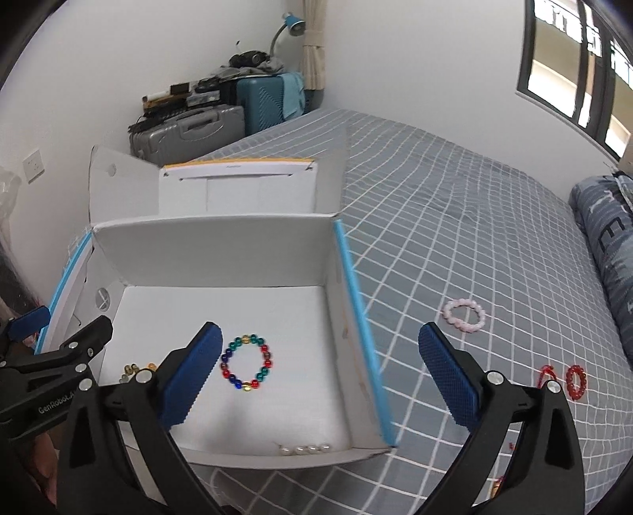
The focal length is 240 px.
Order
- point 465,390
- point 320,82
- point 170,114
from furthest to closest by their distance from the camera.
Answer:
point 320,82 → point 170,114 → point 465,390

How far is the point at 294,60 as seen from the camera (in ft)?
3.168

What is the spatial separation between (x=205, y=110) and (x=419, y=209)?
84.6cm

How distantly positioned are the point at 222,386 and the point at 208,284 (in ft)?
0.479

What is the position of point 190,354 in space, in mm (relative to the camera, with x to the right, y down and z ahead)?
(-51, 37, 79)

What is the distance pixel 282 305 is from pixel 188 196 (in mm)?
317

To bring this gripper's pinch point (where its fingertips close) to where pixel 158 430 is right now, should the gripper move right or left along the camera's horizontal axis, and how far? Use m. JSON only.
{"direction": "left", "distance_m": 0.045}

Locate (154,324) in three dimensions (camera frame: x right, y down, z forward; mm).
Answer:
(-230, 90, 266)

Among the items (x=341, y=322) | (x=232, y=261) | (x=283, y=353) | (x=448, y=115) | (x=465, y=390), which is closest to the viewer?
(x=465, y=390)

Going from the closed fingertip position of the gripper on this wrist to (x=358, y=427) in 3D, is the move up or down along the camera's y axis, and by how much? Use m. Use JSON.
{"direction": "down", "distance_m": 0.118}

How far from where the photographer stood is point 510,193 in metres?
0.720

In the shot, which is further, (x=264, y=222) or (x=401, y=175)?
(x=401, y=175)

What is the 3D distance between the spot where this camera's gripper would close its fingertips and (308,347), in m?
0.166

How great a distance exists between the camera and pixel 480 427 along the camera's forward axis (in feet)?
0.145

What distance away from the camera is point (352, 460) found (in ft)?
0.359

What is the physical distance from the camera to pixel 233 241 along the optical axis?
27.1cm

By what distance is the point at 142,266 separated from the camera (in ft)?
0.902

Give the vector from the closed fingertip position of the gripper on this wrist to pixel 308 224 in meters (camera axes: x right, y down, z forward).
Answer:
(-0.017, -0.074, 0.137)

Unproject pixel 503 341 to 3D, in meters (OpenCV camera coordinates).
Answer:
(0.286, 0.132, 0.291)

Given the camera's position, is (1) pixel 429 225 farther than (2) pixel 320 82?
No

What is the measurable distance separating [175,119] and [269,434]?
3.089ft

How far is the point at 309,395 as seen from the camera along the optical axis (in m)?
0.236

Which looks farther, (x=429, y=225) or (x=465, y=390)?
(x=429, y=225)

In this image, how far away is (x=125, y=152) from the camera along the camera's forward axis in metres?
0.662

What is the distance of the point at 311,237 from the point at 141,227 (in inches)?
8.40

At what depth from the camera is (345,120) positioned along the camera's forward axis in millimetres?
1006

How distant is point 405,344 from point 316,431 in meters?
0.156
